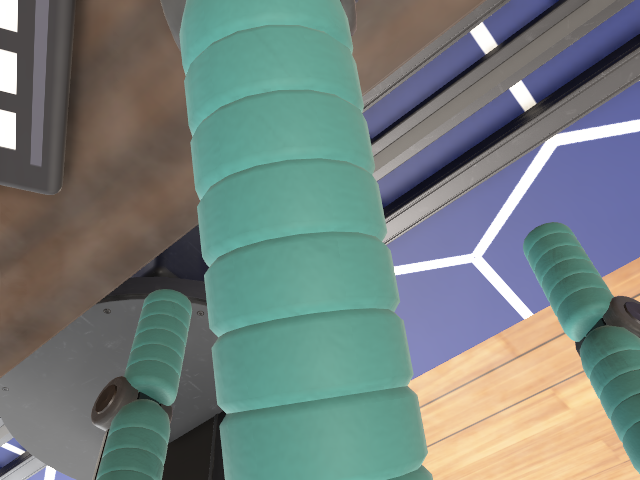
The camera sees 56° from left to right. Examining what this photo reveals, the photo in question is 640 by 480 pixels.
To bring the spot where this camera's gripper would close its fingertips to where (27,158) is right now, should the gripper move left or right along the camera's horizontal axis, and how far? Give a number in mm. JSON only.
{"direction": "left", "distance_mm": 160}

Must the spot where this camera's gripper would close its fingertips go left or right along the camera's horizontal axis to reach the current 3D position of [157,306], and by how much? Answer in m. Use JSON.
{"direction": "left", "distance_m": 0.055}

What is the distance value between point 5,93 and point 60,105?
2.5cm

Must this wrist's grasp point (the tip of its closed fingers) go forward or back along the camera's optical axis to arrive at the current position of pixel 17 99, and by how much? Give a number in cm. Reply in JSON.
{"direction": "forward", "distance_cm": 12.7}

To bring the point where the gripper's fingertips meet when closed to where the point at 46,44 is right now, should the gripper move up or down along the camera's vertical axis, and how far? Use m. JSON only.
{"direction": "up", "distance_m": 0.075}

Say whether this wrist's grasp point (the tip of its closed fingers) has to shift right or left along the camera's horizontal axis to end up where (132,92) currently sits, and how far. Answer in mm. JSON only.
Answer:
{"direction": "left", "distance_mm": 102}

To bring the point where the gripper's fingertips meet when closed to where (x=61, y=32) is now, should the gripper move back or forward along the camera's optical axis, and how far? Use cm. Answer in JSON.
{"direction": "forward", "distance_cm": 10.8}

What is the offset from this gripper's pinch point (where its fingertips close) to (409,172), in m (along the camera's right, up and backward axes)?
(0.125, 0.080, -0.699)

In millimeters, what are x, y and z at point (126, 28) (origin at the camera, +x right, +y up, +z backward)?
(-95, 104, -297)

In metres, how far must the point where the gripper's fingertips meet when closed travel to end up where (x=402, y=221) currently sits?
0.732

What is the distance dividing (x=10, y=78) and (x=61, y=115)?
0.093 feet

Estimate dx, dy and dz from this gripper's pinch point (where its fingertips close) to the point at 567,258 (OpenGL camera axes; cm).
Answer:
(6.7, -2.2, 0.1)

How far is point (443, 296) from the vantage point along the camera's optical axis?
103.4cm

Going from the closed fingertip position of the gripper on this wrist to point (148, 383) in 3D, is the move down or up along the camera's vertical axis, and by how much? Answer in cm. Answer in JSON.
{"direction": "down", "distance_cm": 5.7}

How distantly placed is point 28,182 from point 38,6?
9.9 cm

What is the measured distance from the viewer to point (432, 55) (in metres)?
0.741

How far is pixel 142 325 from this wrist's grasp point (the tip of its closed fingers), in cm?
7.4

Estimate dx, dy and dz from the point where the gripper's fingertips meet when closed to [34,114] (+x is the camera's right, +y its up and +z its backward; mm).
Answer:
(-149, 47, -132)

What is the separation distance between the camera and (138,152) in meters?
0.340

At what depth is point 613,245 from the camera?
0.983 meters
